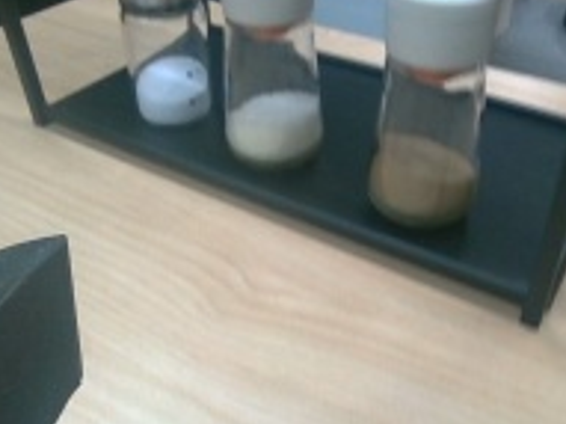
Out of the point at (365,69) and the point at (16,366), the one further from the camera is the point at (365,69).
The depth of the point at (528,383) is 29.7 centimetres.
Checking the point at (531,40) against the point at (475,40), the farther from the camera turns out to be the point at (531,40).
The picture puts the point at (398,90) at a depth of 34.5 centimetres.
In camera coordinates, the point at (401,66) has a depth of 33.6 centimetres.
